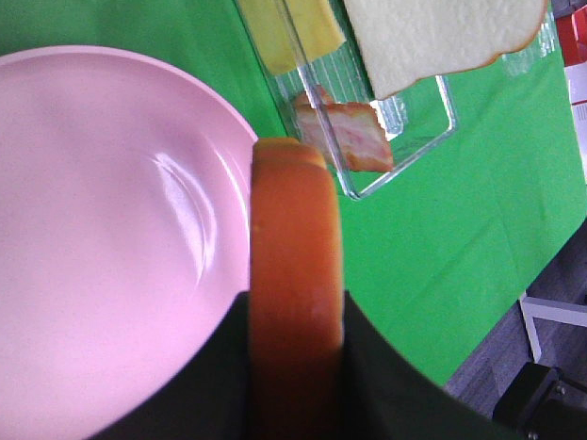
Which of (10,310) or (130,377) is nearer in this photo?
(10,310)

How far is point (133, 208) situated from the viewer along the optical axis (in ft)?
0.841

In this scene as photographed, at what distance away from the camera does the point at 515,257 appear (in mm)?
536

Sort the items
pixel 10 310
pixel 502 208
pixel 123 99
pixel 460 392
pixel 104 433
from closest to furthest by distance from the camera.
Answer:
pixel 104 433 → pixel 10 310 → pixel 123 99 → pixel 502 208 → pixel 460 392

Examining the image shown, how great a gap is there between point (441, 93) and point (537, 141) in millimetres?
258

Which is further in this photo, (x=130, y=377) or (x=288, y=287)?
(x=130, y=377)

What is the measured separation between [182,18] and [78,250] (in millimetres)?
150

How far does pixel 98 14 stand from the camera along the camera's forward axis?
0.251m

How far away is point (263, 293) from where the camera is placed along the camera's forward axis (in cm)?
8.6

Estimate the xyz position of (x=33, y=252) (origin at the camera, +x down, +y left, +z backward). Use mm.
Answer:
(16, 127, -228)

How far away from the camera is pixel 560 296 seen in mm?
2316

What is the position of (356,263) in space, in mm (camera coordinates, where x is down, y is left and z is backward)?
(35, -51, -377)

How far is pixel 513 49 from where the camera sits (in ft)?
0.995

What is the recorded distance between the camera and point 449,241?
456mm

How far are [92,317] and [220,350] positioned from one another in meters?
0.183

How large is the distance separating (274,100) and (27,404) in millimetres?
228

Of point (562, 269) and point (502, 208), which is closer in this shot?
point (502, 208)

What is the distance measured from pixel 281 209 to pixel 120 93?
7.44 inches

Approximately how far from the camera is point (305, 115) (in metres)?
0.308

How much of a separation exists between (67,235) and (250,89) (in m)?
0.149

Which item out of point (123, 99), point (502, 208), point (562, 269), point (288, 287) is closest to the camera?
point (288, 287)

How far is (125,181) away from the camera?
254 millimetres

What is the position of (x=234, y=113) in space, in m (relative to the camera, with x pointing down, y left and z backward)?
(-0.061, 0.034, -0.265)
